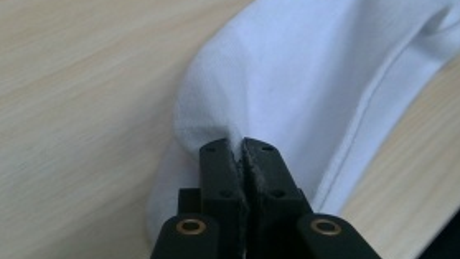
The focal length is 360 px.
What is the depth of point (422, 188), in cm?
16.1
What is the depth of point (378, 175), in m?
0.16
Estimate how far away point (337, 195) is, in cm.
14.4
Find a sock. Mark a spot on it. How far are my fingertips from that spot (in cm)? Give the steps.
Where the fingertips would meet: at (234, 170), depth ≈ 11.4 cm
Sock: at (315, 73), depth ≈ 17.1 cm
Ahead = object depth - fingertip depth = 17.1 - 11.4 = 5.7 cm
Right of the fingertips ≈ 4.4 cm
Down from the fingertips ≈ -4.3 cm
Distance = sqrt(ahead^2 + right^2 + down^2) = sqrt(5.7^2 + 4.4^2 + (-4.3)^2) = 8.4 cm
